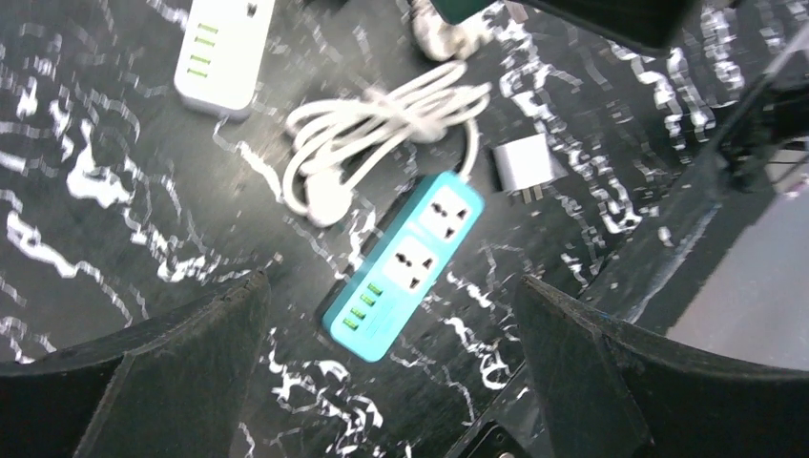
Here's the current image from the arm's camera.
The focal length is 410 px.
camera depth of the white power strip at <228, 23>: 27.6cm
the teal power strip at <366, 317> left/right of gripper: left
Euclidean distance to the plug at <524, 155> from fingertips: 25.4cm
the white power strip at <228, 23> lateral offset relative to the gripper: left 11.2cm
forward reach from the fingertips to the teal power strip at <366, 317>: 6.8cm
